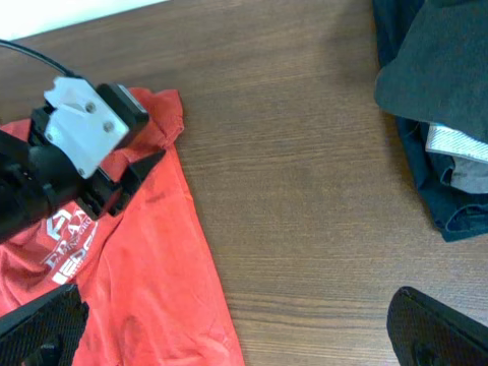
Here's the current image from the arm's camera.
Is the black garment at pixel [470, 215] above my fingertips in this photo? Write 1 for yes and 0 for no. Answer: 1.
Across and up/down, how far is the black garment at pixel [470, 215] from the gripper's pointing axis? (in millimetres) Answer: The in-plane displacement from the gripper axis to the black garment at pixel [470, 215] amounts to 203 mm to the right and 73 mm down.
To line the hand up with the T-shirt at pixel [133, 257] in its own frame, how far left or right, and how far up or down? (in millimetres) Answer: The in-plane displacement from the gripper axis to the T-shirt at pixel [133, 257] amounts to 126 mm to the left and 178 mm down.
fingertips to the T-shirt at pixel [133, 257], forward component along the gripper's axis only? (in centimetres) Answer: It's 25.3 cm.
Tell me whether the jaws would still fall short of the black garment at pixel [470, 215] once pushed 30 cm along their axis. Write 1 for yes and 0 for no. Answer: 0
